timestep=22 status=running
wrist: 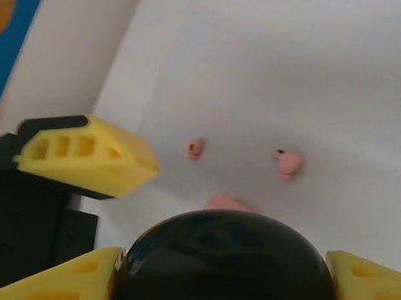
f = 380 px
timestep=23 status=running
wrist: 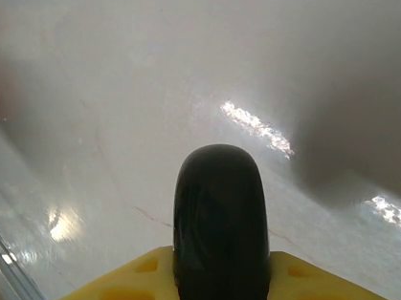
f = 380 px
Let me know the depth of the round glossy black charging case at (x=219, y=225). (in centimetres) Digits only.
7.5
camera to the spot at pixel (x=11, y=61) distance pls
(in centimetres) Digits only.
25.1
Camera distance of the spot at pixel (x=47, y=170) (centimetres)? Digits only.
27.0
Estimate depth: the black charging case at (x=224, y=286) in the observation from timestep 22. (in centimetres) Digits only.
7.3
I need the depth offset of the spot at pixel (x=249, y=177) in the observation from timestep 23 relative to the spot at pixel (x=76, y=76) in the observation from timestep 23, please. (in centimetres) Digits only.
-11.9
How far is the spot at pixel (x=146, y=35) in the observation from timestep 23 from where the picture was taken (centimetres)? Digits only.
15.1
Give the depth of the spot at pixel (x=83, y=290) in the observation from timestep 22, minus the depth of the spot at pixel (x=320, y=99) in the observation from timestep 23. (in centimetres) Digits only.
-3.6
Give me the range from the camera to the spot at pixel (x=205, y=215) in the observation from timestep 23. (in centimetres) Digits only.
7.6
